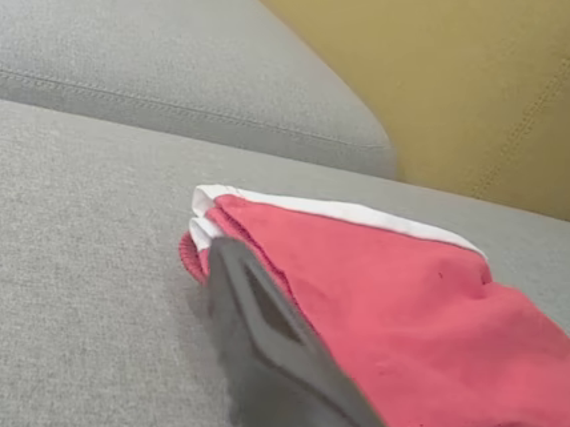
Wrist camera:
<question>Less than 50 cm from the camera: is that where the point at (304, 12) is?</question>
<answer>No.</answer>
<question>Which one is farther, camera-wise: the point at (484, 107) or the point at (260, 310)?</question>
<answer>The point at (484, 107).</answer>
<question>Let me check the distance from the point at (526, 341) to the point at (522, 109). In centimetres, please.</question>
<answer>Roughly 49.7 cm.</answer>
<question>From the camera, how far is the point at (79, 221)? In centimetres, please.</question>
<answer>Roughly 30.8 cm.</answer>
